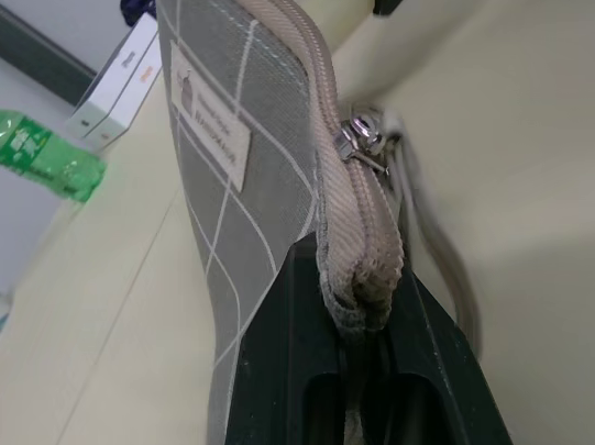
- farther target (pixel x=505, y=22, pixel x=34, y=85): pixel x=34, y=85
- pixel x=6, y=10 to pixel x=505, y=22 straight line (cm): 90.4
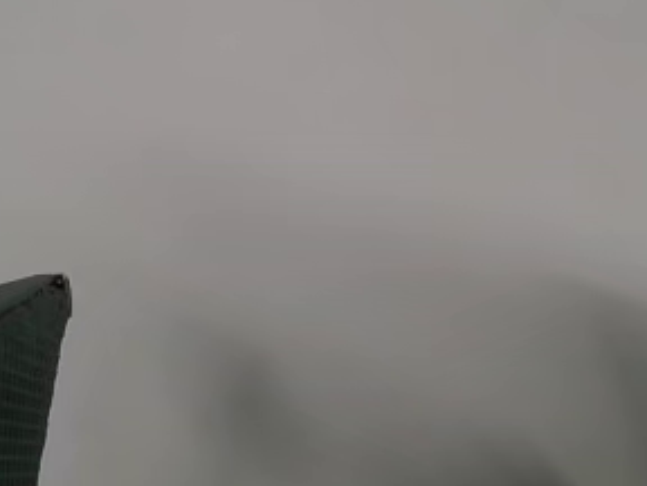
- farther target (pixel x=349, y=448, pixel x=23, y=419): pixel x=349, y=448
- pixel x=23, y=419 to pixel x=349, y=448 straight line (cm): 4.9
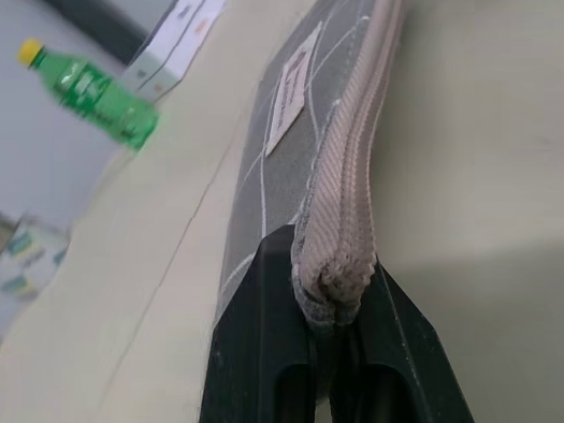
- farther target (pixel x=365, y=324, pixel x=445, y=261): pixel x=445, y=261
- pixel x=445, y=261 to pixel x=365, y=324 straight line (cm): 6.0
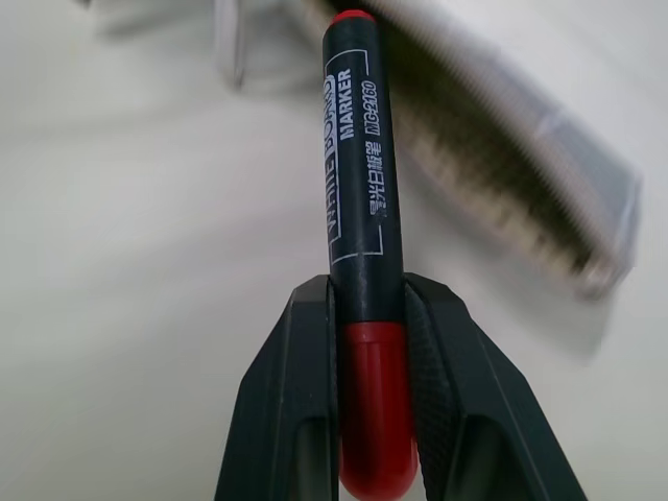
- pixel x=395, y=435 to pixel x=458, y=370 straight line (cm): 2.3
